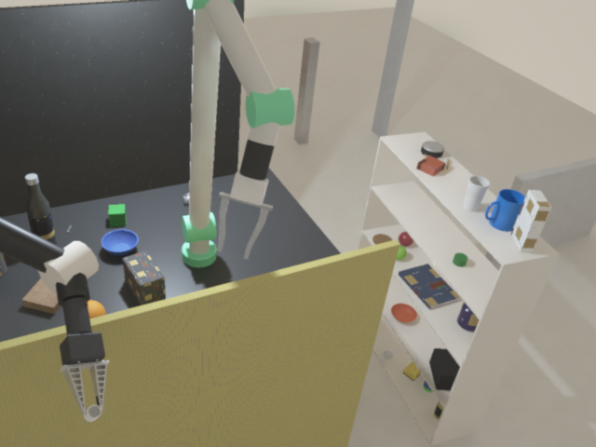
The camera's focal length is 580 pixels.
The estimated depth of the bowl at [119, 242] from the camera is 5 ft.
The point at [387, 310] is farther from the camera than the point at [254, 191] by 4 ft.
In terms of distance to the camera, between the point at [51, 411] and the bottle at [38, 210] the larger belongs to the bottle at [38, 210].
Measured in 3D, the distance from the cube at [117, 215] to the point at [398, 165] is 4 ft.
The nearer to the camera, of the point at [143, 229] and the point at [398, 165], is the point at [143, 229].
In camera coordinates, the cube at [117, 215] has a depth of 6 ft.
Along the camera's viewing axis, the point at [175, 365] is 4 ft out.
